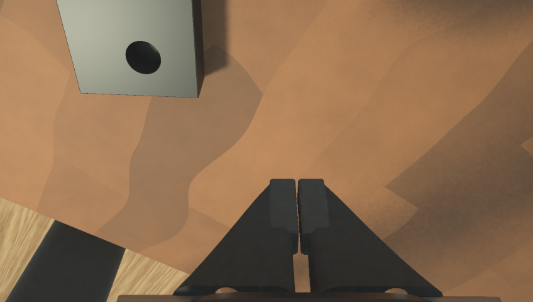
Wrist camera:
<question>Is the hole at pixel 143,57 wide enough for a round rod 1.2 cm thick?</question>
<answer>Yep.</answer>
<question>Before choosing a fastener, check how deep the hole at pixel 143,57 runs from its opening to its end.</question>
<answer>1.7 cm.</answer>
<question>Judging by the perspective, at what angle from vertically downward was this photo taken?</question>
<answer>36 degrees.</answer>
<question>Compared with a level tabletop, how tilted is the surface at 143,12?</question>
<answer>0 degrees.</answer>
